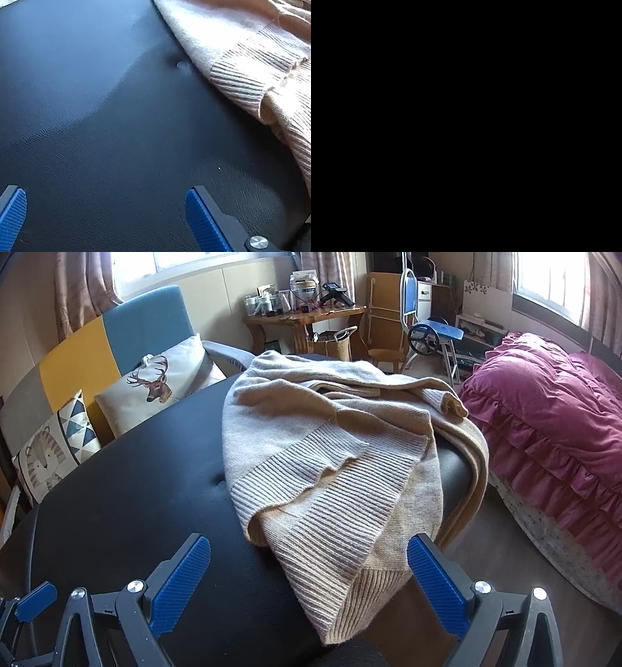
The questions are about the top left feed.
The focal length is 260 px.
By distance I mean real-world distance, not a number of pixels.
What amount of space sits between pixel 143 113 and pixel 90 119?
0.181 ft

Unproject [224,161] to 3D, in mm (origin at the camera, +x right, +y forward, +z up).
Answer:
(67, 246, -34)

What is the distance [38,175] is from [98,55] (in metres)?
0.17

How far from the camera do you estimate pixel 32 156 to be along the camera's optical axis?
24.0cm

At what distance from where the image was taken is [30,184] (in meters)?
0.22

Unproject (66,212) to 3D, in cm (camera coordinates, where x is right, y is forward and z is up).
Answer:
(-7.5, 21.1, -7.6)

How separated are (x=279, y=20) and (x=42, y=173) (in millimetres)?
378

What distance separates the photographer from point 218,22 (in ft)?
1.12

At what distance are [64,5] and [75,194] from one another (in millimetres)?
336

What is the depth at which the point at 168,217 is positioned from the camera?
8.42 inches

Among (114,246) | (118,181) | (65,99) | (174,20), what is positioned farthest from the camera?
(174,20)

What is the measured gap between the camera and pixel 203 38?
319 mm

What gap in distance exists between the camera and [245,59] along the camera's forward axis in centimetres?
29.0

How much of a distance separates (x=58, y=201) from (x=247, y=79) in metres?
0.23

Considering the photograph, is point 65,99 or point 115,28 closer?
point 65,99

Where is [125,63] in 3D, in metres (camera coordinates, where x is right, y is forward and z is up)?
(-0.036, 0.317, 0.078)

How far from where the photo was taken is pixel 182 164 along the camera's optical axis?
9.56 inches

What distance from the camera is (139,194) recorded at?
225 millimetres

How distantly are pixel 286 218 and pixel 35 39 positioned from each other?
392 mm

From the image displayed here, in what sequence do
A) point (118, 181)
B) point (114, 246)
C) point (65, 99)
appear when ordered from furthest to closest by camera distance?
1. point (65, 99)
2. point (118, 181)
3. point (114, 246)

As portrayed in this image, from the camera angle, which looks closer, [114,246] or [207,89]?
[114,246]

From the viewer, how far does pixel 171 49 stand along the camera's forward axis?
0.33 metres

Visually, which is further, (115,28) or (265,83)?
(115,28)
